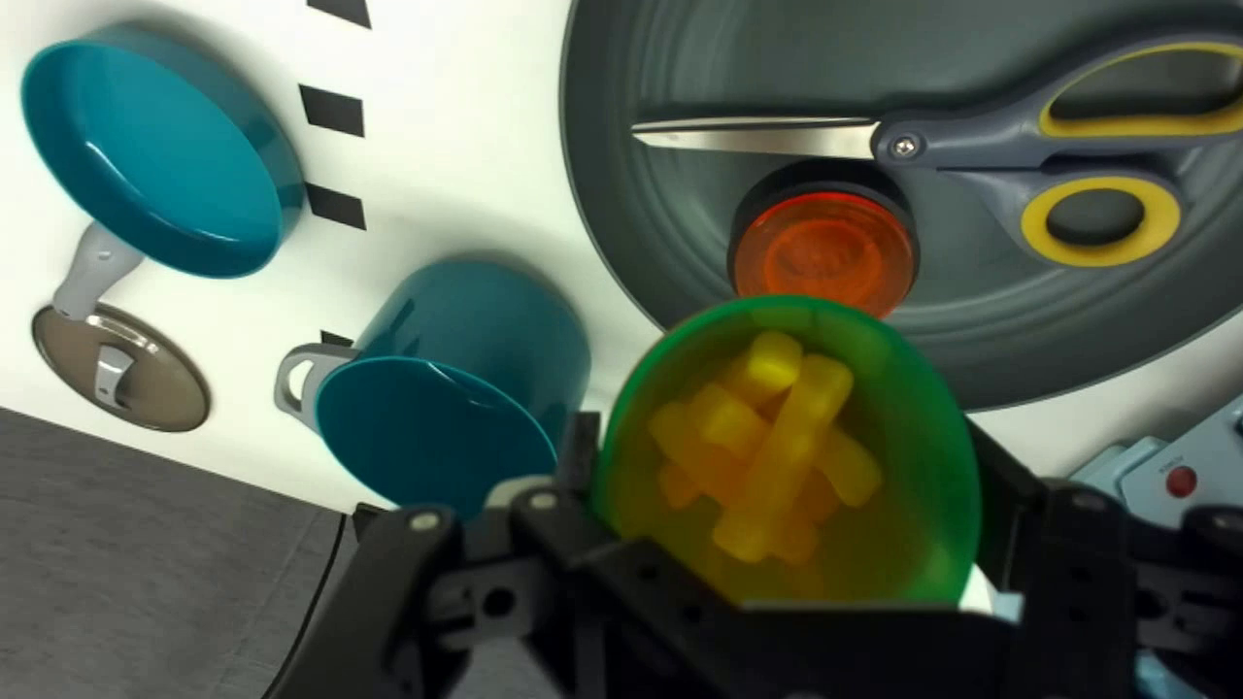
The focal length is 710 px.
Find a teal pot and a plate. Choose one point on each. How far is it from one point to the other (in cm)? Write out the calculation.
Teal pot: pixel (516, 310), depth ≈ 31.7 cm
Plate: pixel (1049, 330), depth ≈ 29.2 cm
Difference in the image plane ≈ 22.3 cm
Depth difference = 31.7 − 29.2 = 2.5 cm
Distance = √(difference in the image plane² + depth difference²) = √(22.3² + 2.5²) = 22.4 cm
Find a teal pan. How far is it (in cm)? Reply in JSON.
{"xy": [165, 154], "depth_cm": 33.4}
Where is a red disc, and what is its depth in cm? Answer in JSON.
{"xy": [824, 252], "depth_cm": 27.3}
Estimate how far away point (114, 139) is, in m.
0.333
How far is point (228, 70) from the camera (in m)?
0.301
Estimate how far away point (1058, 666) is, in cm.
7.4
